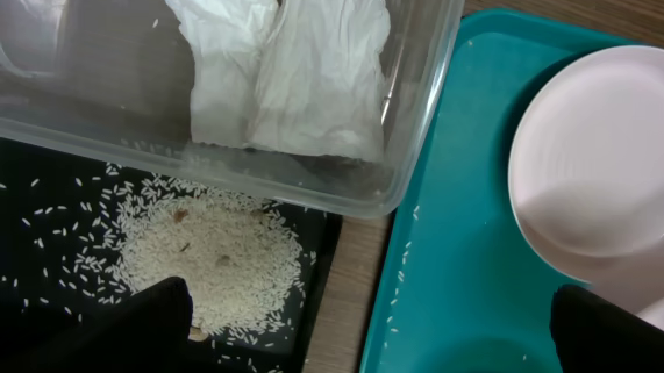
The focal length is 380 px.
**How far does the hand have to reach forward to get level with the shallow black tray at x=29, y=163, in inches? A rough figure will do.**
7 inches

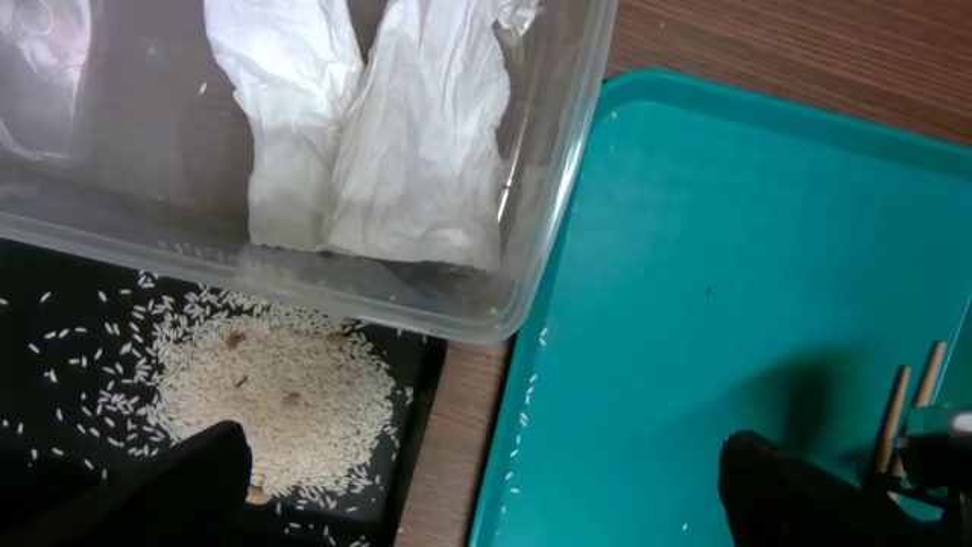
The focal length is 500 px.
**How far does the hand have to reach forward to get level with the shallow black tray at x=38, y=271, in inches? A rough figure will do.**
7 inches

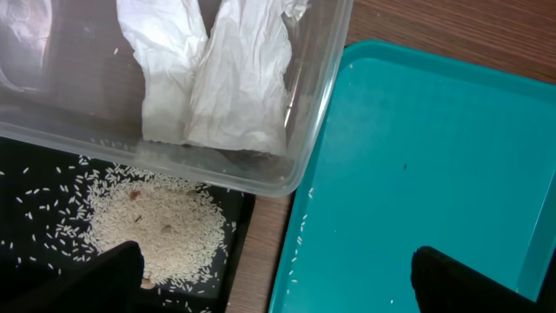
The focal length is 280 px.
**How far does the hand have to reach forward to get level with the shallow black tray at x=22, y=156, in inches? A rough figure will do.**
7 inches

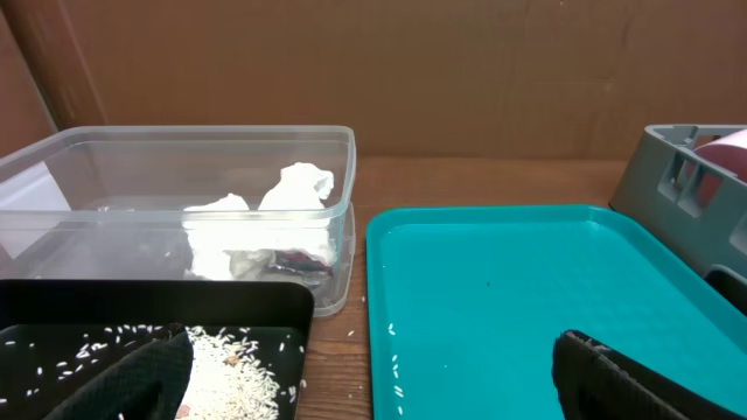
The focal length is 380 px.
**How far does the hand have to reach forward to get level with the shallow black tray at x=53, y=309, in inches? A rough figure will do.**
6 inches

